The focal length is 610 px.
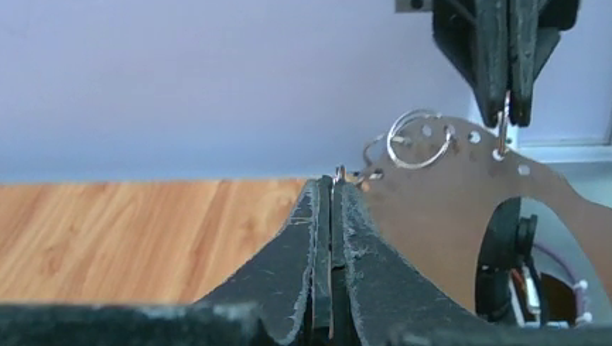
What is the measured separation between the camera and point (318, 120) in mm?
871

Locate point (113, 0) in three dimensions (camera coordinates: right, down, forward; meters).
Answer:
(-0.250, -0.226, 0.793)

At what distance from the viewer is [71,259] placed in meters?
0.739

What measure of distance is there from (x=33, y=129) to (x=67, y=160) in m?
0.066

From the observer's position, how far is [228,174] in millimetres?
933

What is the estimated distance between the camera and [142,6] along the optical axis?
794 millimetres

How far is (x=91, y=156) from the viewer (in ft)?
3.052

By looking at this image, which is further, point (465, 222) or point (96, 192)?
point (96, 192)

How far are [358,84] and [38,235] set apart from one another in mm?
453

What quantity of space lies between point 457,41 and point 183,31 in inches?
24.62

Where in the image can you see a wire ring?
[417, 139]

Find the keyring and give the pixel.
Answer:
(503, 132)

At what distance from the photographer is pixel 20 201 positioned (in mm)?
847

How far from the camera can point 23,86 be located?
0.874 meters

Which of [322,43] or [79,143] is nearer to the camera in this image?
[322,43]

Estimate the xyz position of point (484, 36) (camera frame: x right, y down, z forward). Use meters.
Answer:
(0.059, -0.045, 0.197)

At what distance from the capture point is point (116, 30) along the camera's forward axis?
2.676 ft

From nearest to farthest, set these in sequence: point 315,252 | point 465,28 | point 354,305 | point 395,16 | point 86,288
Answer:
point 354,305 < point 315,252 < point 465,28 < point 86,288 < point 395,16

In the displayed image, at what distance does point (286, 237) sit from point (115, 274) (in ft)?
2.121
